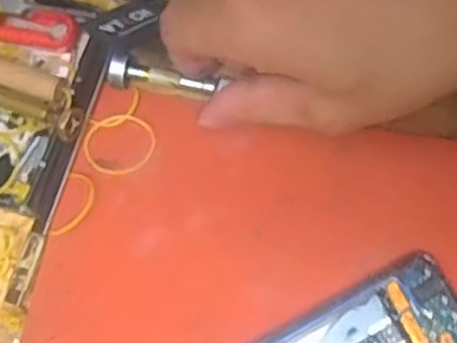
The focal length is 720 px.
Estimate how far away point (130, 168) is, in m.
0.309
